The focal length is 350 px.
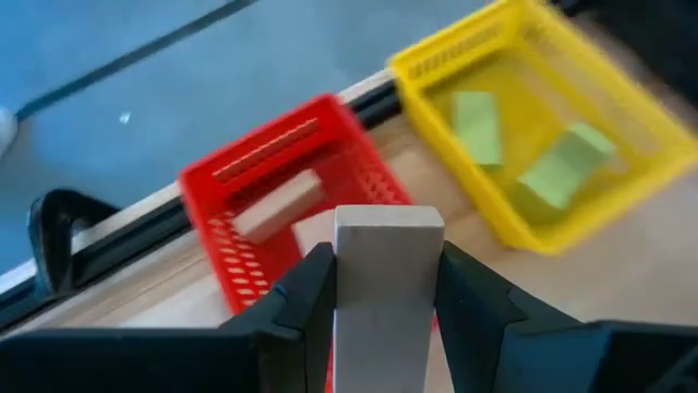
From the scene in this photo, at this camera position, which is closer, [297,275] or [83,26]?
[297,275]

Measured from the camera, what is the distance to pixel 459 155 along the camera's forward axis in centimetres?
20.4

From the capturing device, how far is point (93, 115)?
113.6cm

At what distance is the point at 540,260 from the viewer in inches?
9.09

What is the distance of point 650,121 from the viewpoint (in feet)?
0.668

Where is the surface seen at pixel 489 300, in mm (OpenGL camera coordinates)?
(27, -20, -70)

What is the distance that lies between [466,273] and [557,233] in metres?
0.145

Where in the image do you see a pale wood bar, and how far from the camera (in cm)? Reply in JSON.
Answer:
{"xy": [387, 246], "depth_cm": 9.5}

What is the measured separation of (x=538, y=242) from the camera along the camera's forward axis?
0.587ft

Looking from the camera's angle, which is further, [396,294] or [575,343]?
[396,294]

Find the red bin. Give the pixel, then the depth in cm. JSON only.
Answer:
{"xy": [262, 164], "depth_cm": 24.3}

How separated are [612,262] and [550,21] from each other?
162 millimetres

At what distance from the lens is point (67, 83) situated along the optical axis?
1.175 metres

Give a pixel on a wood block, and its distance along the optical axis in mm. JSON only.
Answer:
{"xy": [279, 207], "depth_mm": 229}

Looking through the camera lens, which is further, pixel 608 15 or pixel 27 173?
pixel 27 173

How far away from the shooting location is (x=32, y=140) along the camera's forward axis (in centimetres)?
112.5

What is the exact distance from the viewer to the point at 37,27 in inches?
50.23

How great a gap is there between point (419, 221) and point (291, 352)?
0.052 meters

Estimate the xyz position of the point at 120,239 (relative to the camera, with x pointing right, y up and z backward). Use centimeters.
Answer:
(-16.7, -2.9, -25.3)

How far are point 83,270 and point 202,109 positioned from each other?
3.140 feet
